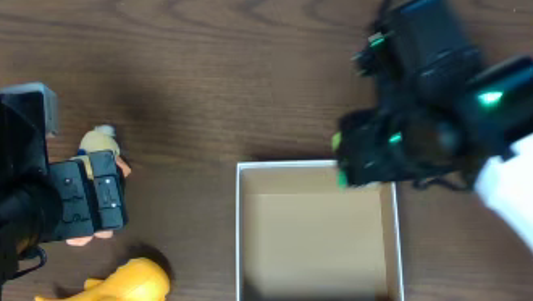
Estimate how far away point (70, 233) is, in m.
0.61
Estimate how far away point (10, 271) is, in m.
0.48
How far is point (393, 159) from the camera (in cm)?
64.0
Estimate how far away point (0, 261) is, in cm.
46.8
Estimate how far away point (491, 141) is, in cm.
47.2
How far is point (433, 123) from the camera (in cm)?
50.0
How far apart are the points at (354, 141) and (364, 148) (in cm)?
1.1
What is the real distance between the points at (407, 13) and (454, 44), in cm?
4.2
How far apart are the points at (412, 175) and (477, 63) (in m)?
0.14
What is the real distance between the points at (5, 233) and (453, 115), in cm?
30.3
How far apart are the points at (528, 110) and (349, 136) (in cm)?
21.4
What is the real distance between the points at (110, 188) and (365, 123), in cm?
22.9
